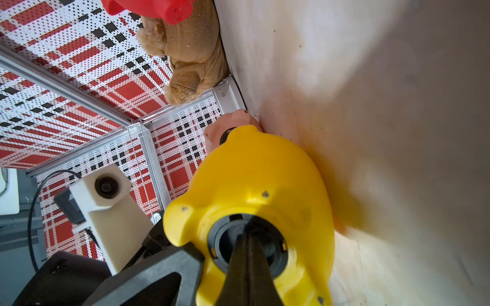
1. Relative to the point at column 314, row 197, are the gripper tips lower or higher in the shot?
Lower.
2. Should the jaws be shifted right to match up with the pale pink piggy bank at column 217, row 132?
No.
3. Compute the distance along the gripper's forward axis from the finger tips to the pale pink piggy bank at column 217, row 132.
17.5 centimeters.
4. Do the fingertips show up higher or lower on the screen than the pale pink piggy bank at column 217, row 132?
Lower.
